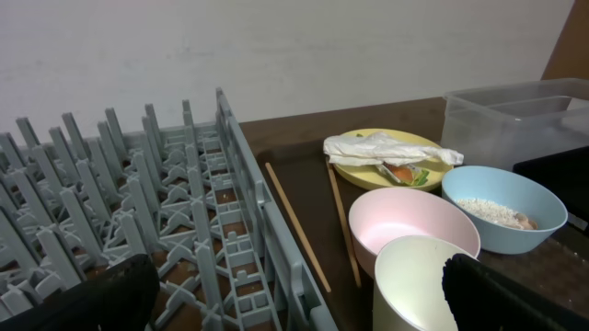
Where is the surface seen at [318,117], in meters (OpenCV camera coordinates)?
(0.047, -0.106, 0.650)

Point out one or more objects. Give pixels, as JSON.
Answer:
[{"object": "cup", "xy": [423, 285]}, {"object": "rack wall", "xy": [275, 248]}]

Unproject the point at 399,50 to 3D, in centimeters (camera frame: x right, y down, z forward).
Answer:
(23.5, -26.4, 67.9)

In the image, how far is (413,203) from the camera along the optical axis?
33.4 cm

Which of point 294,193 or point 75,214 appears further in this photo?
point 294,193

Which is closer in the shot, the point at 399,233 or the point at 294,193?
the point at 399,233

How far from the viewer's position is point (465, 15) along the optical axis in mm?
699

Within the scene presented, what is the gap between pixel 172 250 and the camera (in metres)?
0.288

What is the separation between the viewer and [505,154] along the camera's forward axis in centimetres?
41.0

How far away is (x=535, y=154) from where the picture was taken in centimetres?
43.2

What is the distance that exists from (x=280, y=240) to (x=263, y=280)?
0.088m

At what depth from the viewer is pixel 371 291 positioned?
0.273 metres

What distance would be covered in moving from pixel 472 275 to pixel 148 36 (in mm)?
566

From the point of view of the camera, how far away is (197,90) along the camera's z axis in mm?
563

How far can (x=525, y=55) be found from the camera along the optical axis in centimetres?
83.3

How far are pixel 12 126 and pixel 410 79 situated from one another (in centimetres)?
79.7

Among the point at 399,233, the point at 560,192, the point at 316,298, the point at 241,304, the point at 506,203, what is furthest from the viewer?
the point at 560,192

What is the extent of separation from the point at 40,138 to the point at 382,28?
26.87 inches
